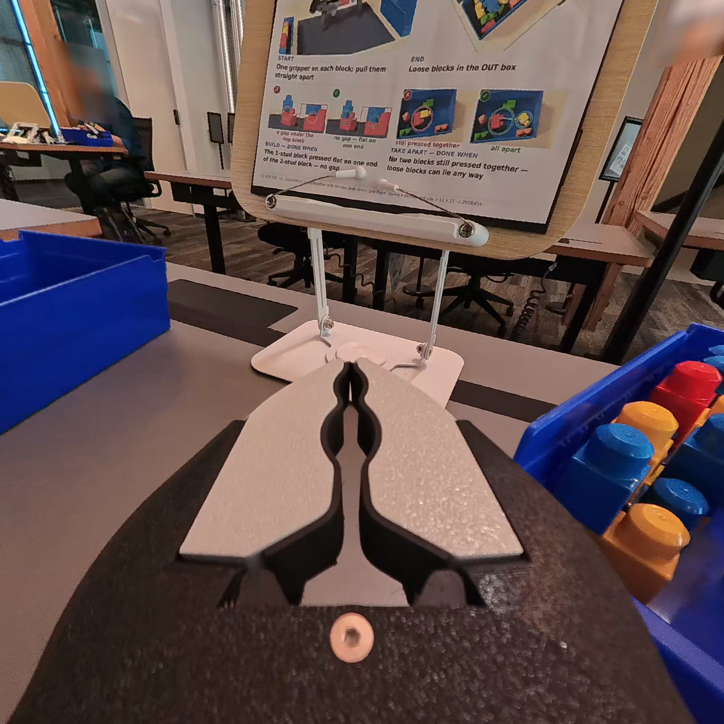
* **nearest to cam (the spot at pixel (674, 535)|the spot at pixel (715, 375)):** the spot at pixel (674, 535)
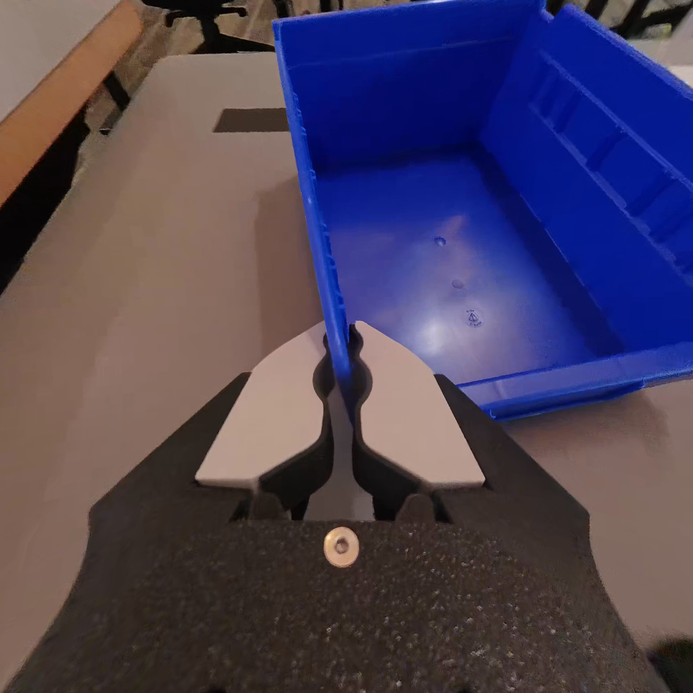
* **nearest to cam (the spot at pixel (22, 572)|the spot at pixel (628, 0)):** the spot at pixel (22, 572)
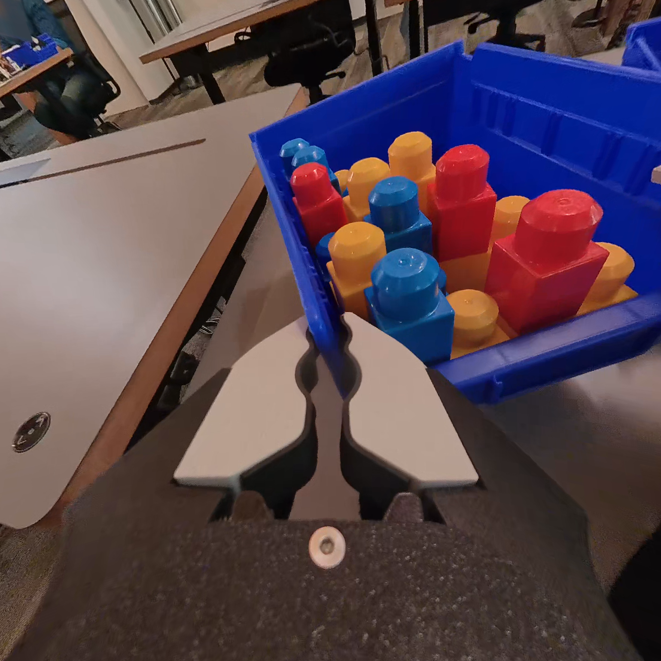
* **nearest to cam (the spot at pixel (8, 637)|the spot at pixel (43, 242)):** the spot at pixel (43, 242)
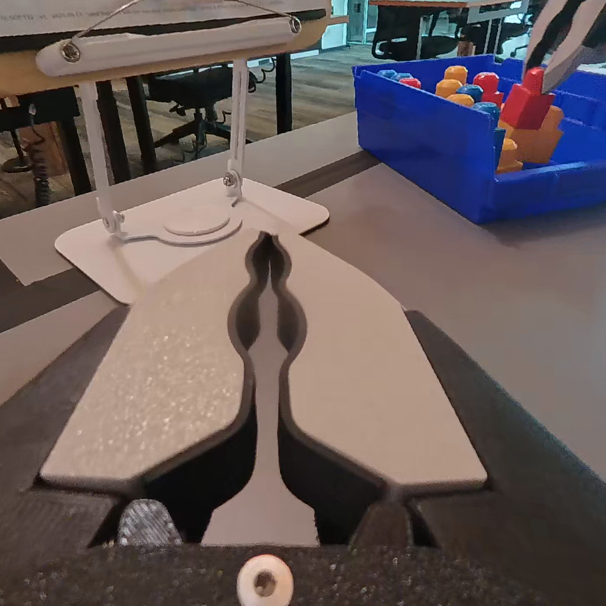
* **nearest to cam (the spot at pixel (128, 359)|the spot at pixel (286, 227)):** the spot at pixel (128, 359)
